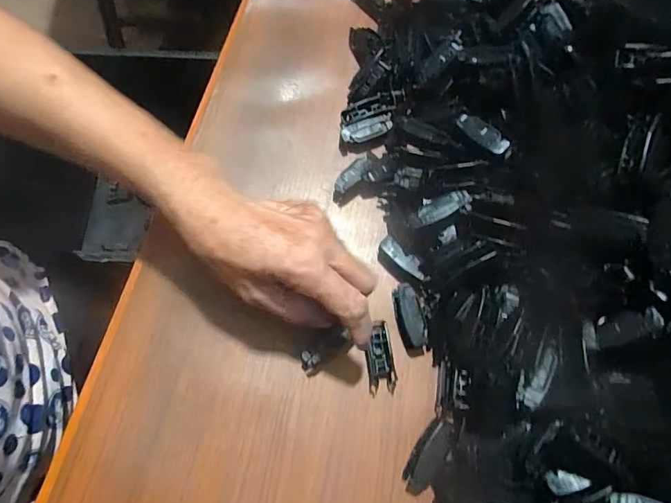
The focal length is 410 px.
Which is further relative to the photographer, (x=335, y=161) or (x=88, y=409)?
(x=335, y=161)

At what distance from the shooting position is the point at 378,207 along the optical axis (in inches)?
14.31

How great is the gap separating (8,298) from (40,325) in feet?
0.123

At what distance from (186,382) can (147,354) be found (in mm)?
38

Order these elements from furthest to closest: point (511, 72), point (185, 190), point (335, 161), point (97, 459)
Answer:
point (335, 161)
point (511, 72)
point (97, 459)
point (185, 190)

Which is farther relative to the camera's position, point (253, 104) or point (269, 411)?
point (253, 104)

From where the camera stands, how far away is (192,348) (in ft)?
1.027

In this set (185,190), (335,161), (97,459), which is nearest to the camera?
(185,190)

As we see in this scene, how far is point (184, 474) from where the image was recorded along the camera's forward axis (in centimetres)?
28.8

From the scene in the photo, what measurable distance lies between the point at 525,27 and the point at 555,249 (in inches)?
8.16

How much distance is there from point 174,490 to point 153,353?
0.096 metres

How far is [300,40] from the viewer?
435 mm

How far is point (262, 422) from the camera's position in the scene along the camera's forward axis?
29.8cm

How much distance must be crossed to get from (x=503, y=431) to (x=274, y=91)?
1.140ft

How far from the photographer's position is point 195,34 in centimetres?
96.0

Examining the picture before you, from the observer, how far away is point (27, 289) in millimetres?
393

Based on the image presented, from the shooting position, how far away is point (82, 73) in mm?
275

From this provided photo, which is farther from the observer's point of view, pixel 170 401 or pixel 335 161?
pixel 335 161

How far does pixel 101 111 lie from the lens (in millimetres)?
263

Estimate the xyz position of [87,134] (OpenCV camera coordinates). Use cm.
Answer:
(-15.5, -7.3, 25.7)

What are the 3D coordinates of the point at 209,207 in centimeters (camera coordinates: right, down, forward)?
(-7.7, -2.7, 25.1)

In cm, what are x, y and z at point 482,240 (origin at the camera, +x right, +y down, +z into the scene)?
(10.8, -0.8, 30.6)
